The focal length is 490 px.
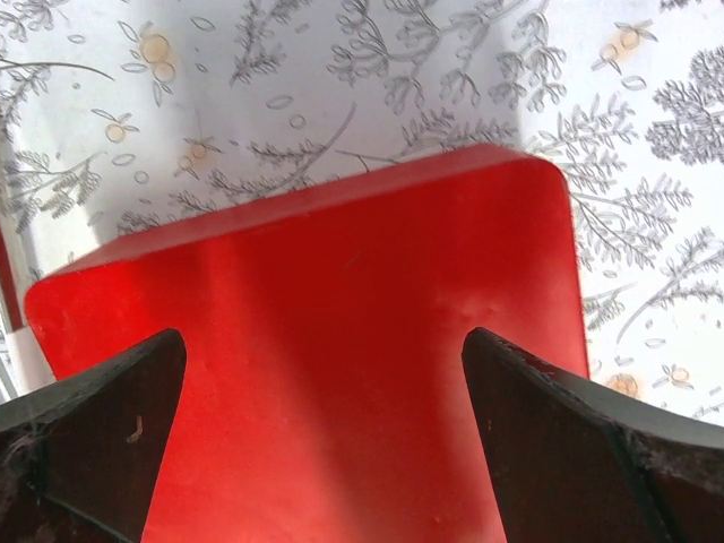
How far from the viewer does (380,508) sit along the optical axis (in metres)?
0.194

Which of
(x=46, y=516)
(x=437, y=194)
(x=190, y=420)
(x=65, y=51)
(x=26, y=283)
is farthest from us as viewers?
(x=26, y=283)

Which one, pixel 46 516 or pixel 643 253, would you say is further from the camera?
pixel 643 253

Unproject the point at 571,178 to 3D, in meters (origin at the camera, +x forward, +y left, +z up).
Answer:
(0.225, -0.093, 0.041)

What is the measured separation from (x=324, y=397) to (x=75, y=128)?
0.554 ft

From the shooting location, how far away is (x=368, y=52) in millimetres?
208

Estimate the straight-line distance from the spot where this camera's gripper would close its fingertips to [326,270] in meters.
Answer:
0.027

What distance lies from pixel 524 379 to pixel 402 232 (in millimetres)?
71

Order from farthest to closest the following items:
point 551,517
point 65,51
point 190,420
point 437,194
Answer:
point 65,51, point 190,420, point 437,194, point 551,517

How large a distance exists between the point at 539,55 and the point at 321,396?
16.4cm

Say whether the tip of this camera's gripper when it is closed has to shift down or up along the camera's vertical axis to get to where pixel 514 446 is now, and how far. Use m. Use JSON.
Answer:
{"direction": "down", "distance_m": 0.019}

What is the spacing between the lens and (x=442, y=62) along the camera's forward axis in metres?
0.209

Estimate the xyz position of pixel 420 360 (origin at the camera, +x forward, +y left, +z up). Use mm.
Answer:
(174, -20, -31)

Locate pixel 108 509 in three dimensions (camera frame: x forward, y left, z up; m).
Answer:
(0.094, 0.051, -0.048)

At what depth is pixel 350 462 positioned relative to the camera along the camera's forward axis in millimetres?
187

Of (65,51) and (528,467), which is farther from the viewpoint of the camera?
(65,51)

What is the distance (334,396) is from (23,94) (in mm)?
196

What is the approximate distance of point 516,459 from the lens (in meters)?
0.111

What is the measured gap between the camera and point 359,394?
17.8cm

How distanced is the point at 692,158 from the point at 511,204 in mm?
117

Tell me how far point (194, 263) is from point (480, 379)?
100 mm

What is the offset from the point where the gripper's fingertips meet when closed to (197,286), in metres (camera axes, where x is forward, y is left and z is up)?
(0.019, 0.046, 0.015)

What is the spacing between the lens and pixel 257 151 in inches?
8.69

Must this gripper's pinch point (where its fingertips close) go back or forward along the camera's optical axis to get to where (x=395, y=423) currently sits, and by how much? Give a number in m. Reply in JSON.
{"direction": "forward", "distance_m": 0.033}

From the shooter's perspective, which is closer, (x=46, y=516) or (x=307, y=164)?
(x=46, y=516)

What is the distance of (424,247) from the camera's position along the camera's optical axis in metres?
0.164

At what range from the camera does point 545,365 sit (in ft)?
0.361
